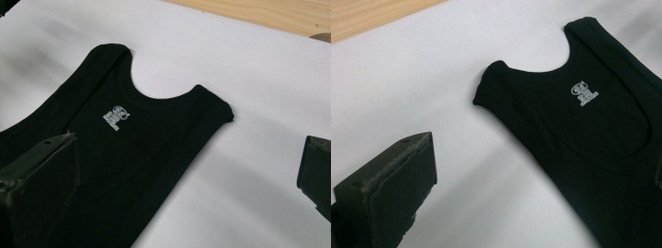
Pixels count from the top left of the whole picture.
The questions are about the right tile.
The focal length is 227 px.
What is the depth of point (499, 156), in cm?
19.0
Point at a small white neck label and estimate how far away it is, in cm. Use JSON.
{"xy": [585, 94], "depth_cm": 24.2}
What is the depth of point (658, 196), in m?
0.209
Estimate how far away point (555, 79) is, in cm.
23.9
